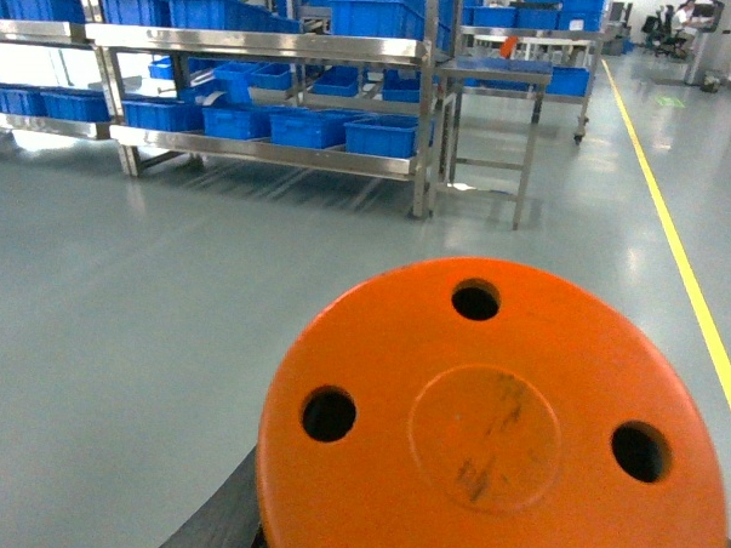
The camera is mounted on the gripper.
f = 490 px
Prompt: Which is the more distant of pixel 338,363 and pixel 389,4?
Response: Pixel 389,4

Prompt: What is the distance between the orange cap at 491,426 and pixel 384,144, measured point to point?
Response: 97.1 inches

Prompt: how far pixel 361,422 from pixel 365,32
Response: 94.2 inches

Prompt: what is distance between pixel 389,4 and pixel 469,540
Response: 93.7 inches

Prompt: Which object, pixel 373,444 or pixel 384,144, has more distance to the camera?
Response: Pixel 384,144

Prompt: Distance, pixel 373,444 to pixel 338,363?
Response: 0.6 inches

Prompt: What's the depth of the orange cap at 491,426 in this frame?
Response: 2.8 inches

